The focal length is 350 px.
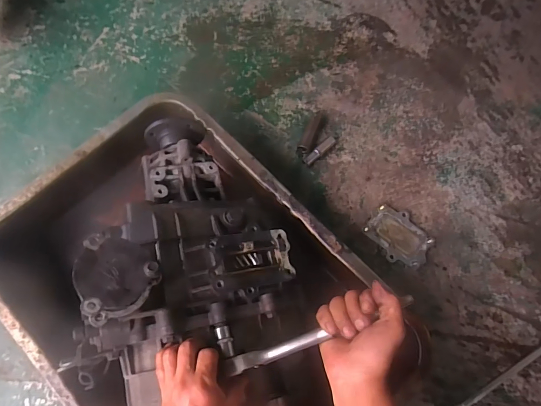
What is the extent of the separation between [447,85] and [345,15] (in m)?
0.271

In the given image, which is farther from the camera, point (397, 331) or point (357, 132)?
point (357, 132)

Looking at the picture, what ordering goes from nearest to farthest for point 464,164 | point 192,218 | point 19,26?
point 192,218, point 464,164, point 19,26

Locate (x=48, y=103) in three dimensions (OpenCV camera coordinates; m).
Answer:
(-0.453, -0.203, 0.720)

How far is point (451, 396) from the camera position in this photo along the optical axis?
1.921 ft

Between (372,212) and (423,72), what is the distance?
0.342 meters

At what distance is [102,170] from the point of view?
644 millimetres

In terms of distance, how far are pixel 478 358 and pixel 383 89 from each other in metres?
0.548

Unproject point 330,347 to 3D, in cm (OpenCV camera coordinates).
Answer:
(6.7, 16.1, 39.5)

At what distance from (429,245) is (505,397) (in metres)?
0.274

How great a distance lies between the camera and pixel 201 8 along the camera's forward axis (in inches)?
31.13

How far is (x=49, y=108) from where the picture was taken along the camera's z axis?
0.716 meters

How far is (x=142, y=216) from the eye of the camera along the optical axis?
479 millimetres

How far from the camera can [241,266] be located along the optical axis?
19.43 inches

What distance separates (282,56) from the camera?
0.767m

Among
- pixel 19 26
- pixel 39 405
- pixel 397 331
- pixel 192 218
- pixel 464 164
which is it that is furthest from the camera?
pixel 19 26

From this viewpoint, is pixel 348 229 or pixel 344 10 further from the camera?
pixel 344 10

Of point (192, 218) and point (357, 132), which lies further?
point (357, 132)

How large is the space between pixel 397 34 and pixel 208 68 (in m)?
0.427

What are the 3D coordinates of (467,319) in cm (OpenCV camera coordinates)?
(35.0, 20.8, 62.7)

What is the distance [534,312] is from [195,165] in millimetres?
649

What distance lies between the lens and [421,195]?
68.5 centimetres

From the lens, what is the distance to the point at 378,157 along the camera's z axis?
0.713 metres
